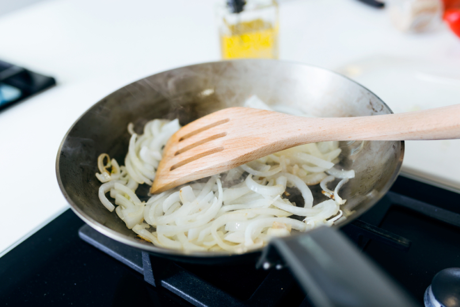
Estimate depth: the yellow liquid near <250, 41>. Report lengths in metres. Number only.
0.52

